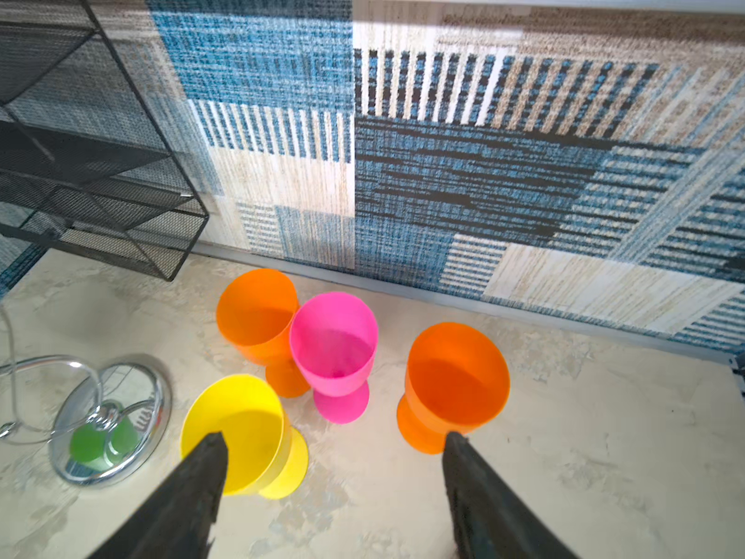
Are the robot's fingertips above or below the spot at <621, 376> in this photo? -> Below
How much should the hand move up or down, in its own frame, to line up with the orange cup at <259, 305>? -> Down 10.4 centimetres
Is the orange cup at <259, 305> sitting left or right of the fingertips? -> Left
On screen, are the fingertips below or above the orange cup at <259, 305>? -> Below
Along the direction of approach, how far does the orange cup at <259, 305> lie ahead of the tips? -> 25.0 centimetres
